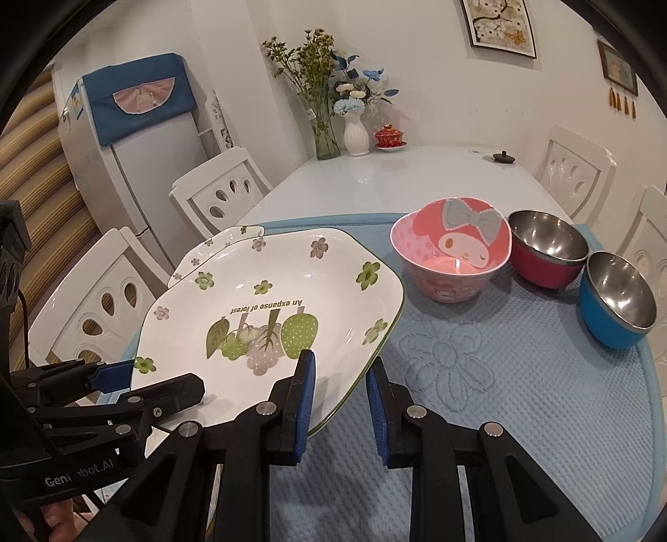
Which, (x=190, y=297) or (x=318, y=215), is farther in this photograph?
(x=318, y=215)

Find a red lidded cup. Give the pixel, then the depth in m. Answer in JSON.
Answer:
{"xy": [390, 136], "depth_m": 0.756}

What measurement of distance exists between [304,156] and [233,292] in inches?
34.45

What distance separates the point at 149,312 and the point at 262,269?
101 millimetres

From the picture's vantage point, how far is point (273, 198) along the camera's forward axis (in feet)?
2.180

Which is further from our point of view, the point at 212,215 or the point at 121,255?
the point at 212,215

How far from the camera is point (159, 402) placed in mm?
92

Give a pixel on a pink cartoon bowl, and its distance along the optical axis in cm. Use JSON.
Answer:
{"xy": [452, 250], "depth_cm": 30.6}

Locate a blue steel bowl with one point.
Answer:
(617, 304)

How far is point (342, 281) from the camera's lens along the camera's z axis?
171 mm

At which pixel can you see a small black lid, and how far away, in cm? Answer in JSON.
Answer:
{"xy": [502, 157], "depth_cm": 60.4}

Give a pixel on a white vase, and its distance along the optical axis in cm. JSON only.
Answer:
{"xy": [357, 134], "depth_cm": 76.7}

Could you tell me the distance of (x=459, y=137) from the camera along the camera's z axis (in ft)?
2.457

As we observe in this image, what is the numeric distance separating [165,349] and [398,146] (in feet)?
2.979

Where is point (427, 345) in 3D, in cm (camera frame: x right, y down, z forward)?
(8.7, 4.7, 23.2)

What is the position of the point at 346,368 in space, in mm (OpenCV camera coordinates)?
(5, 34, 116)

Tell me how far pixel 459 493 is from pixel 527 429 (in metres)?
0.178

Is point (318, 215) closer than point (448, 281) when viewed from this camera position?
No

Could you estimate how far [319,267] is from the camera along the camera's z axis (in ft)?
0.617

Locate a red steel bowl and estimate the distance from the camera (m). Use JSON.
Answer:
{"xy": [546, 254], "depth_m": 0.201}

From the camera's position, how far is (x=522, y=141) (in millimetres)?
651

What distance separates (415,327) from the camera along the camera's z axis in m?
0.251

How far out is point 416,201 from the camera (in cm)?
47.3
